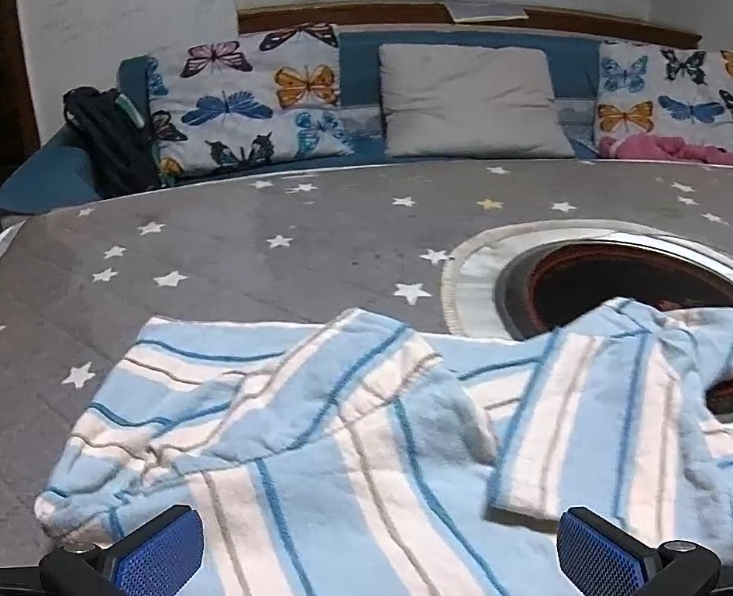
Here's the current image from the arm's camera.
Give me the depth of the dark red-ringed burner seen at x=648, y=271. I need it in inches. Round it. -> Roughly 17 in from the viewpoint.
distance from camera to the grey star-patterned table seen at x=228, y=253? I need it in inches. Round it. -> Roughly 18 in from the viewpoint.
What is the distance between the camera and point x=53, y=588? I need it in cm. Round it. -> About 7 cm.
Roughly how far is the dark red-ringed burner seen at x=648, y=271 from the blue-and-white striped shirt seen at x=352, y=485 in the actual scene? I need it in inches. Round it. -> approx 13 in
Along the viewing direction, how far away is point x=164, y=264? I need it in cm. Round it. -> I'd estimate 45 cm.
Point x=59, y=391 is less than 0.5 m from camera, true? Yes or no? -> Yes
